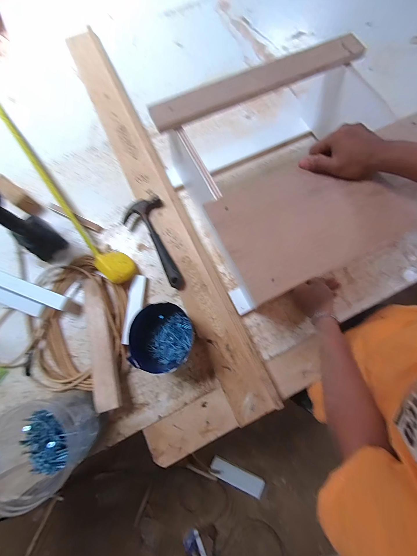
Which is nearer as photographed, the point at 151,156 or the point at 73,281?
the point at 73,281

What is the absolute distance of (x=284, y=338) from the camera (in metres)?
0.535

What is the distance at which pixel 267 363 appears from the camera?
0.519 m

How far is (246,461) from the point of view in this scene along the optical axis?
3.787 feet

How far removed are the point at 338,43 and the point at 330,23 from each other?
0.801 m

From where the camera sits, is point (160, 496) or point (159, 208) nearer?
point (159, 208)

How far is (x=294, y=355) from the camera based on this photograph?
52.7 centimetres

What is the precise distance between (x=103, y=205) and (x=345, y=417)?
712 mm

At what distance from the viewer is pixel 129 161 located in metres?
0.633

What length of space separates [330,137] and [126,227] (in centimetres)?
49.2

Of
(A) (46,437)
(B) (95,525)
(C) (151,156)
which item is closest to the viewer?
(A) (46,437)

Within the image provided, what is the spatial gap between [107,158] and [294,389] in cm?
79.1

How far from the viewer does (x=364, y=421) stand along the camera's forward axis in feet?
1.106

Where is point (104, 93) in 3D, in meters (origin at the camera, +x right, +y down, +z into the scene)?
(-0.320, -0.566, 0.679)

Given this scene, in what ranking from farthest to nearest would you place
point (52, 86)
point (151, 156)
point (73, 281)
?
point (52, 86), point (151, 156), point (73, 281)

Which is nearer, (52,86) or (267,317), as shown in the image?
(267,317)

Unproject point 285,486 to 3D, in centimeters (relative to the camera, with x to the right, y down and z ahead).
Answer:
(38.7, 104.5, 111.3)

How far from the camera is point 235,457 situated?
115.5cm

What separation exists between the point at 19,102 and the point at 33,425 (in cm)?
90.4

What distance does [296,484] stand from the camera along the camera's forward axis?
1114 millimetres

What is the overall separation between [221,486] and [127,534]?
503mm

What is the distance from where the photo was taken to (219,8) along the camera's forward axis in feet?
2.665

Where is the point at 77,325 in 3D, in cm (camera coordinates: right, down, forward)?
(-31.6, 11.3, 53.3)
